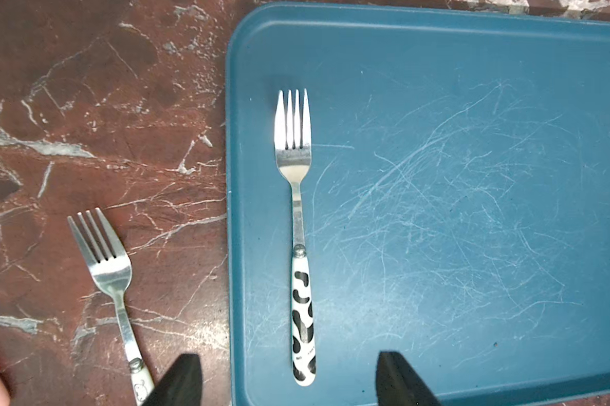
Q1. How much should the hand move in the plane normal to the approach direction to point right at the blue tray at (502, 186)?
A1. right 6.2 inches, down 1.4 inches

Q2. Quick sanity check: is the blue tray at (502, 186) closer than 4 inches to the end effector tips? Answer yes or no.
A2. no

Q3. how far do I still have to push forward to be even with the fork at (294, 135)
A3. about 5.7 inches

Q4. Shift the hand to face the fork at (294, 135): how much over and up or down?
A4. right 0.1 inches, up 0.3 inches

